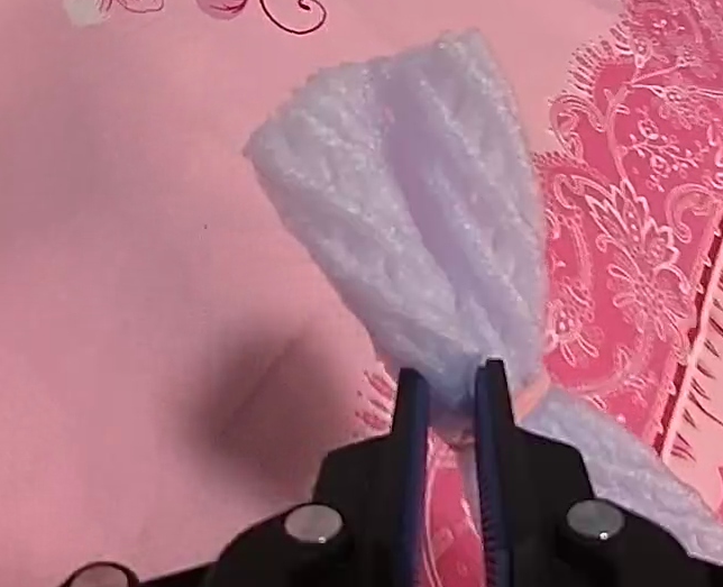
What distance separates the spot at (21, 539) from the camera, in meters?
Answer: 0.172 m
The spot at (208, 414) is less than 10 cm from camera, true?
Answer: no
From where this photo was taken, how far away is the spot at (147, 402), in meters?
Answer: 0.206 m
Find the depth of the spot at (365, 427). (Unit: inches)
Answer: 9.3 in
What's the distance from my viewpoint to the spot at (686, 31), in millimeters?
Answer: 414 mm
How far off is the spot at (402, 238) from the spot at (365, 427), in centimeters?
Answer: 12.9 cm
